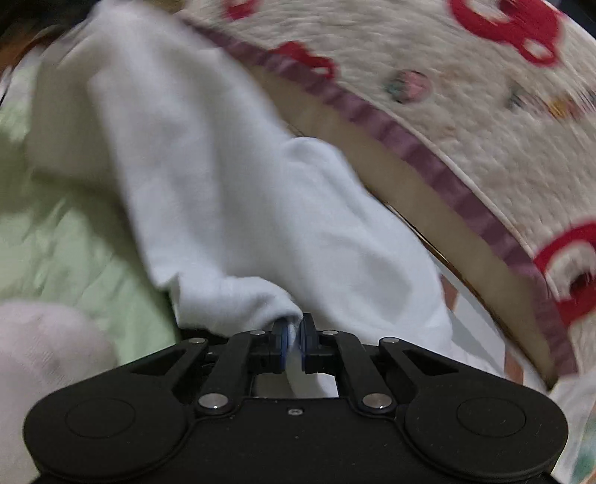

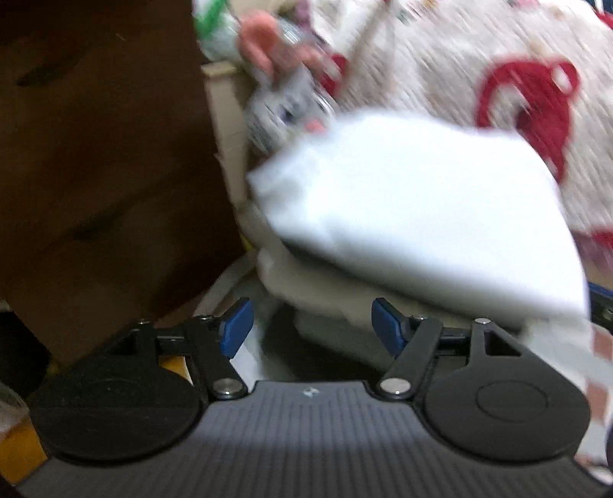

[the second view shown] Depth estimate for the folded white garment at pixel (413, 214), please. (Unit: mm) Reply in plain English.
Its depth is about 158 mm.
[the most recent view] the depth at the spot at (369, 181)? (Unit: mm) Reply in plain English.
The spot at (369, 181) sits about 186 mm away.
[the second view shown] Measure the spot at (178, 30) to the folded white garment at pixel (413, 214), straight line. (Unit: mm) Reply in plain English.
Just about 262 mm.
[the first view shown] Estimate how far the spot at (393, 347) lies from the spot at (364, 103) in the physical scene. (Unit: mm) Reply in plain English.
443 mm
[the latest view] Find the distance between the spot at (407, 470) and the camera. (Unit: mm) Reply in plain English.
It's roughly 38 mm from the lens.
